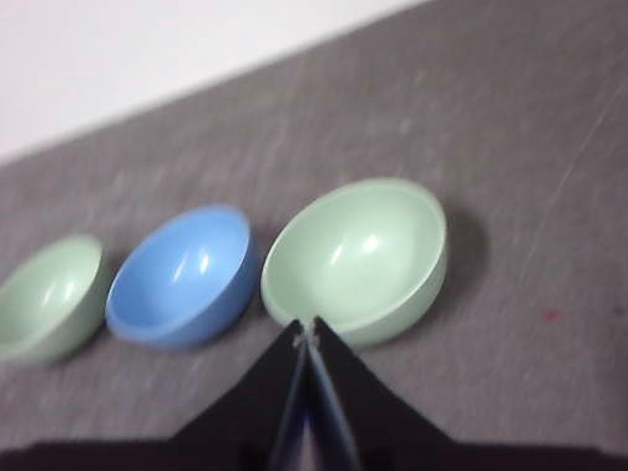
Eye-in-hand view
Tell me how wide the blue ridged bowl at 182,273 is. Approximately 130 millimetres
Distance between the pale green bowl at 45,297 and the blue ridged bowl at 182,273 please Approximately 164 millimetres
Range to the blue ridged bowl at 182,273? Approximately 522 millimetres
